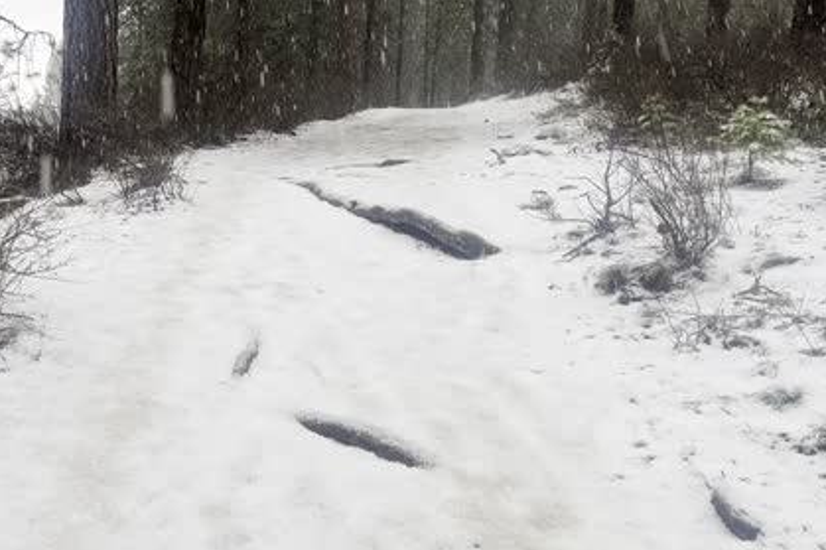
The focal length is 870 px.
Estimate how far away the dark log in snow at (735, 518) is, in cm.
286.5
